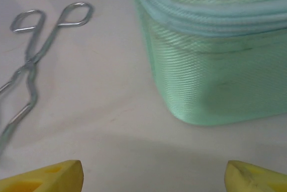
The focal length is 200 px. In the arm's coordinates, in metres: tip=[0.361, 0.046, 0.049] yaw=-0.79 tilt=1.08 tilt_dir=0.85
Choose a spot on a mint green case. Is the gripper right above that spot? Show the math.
Mint green case: at (227, 56)
Spot straight below the gripper: (160, 186)
Error right in the picture: about 0.036 m
Error up in the picture: about 0.038 m
Picture right, in the arm's axes = (cos(yaw), sin(yaw)) = (cos(-0.79), sin(-0.79)) = (0.704, -0.710)
Picture up, in the arm's axes = (-sin(yaw), cos(yaw)) = (0.710, 0.704)
Move = error right * picture right + error up * picture up = 0.036 * (0.704, -0.710) + 0.038 * (0.710, 0.704) = (0.052, 0.001) m
Goal = tip + move = (0.361, 0.046) + (0.052, 0.001) = (0.413, 0.047) m
Distance to move = sqrt(0.052^2 + 0.001^2) = 0.052 m
Lined up (within 0.02 m)? 0.052 >= 0.02, so no
